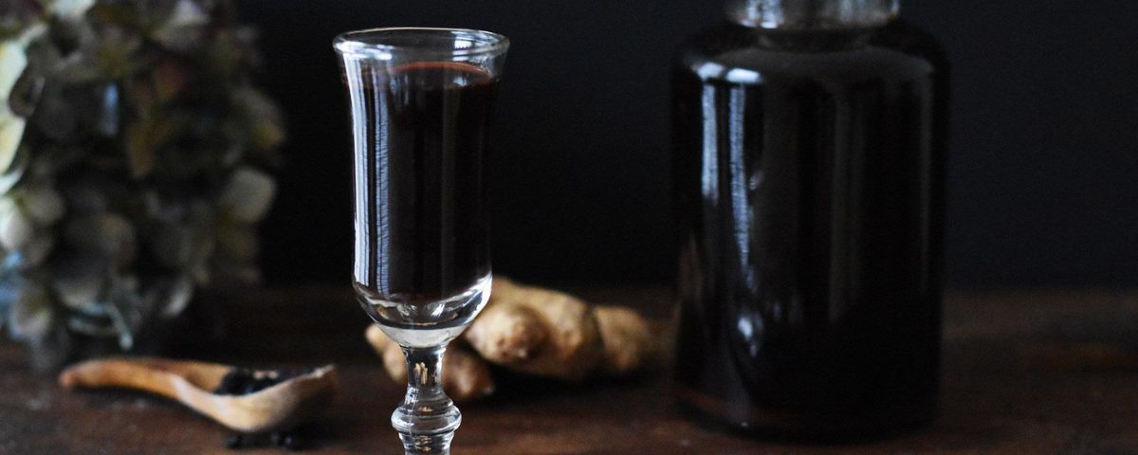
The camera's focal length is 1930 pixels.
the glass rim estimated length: 5.1cm.
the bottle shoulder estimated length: 8.4cm.
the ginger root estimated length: 9.6cm.
